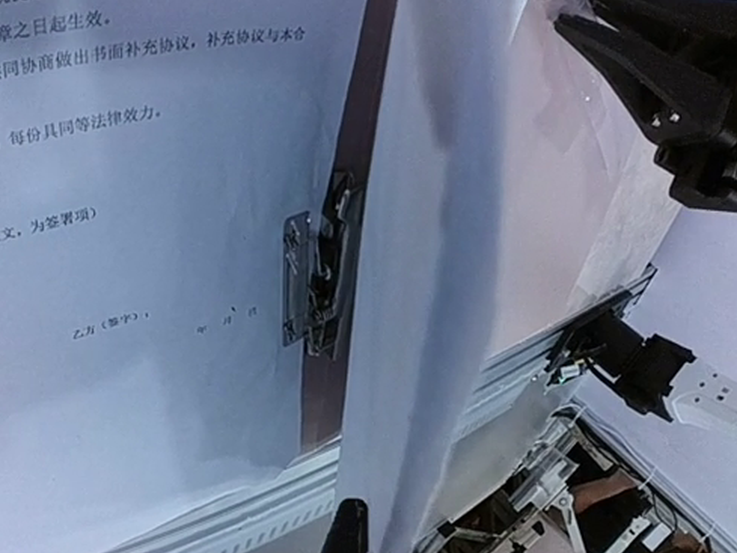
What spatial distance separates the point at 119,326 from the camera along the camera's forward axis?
0.543 ft

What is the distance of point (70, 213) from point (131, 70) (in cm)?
4.3

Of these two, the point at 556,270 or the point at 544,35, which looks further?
the point at 556,270

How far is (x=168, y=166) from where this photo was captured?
0.143 meters

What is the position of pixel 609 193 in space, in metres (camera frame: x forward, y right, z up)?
(0.393, 0.193, 0.065)

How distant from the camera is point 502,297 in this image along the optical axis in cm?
36.5

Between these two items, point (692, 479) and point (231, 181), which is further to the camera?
point (692, 479)

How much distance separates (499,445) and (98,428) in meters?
0.623

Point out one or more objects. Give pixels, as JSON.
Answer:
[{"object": "sheet", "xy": [434, 268]}, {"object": "clear cover", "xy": [555, 193]}]

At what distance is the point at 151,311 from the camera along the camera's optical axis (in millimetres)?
171

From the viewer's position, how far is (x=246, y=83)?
143mm

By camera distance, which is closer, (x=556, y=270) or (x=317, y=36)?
(x=317, y=36)

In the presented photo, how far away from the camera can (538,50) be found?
221 millimetres

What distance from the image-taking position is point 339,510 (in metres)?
0.089

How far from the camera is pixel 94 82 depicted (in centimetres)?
11.3

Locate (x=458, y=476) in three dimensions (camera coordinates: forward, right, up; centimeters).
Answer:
(66.3, 11.9, -26.4)

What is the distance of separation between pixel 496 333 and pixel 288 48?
307mm

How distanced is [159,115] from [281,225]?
0.066 metres
